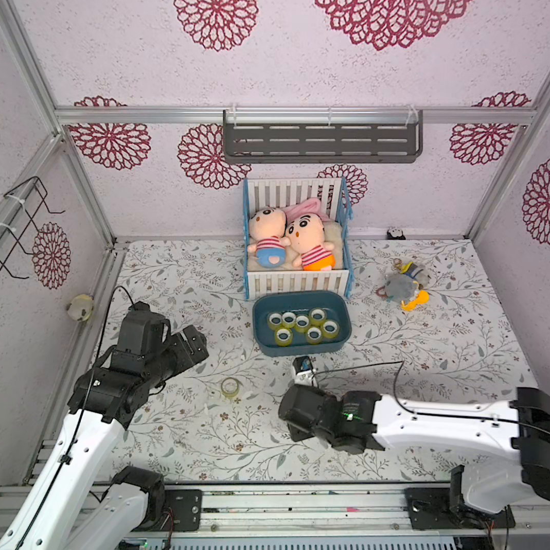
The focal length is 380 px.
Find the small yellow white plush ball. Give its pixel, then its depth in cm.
(81, 306), 104.7 cm
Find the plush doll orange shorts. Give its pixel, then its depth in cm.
(305, 236), 104.2 cm
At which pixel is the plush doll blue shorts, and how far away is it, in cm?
(268, 228), 107.8 cm
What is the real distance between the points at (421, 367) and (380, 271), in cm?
31.8
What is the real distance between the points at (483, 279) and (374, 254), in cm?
32.4
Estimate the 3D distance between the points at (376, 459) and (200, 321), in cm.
54.9
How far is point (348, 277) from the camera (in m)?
1.03
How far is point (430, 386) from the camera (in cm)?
92.6
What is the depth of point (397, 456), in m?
0.83
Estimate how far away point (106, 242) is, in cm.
125.9
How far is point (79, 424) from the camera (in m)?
0.46
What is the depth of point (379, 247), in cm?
123.0
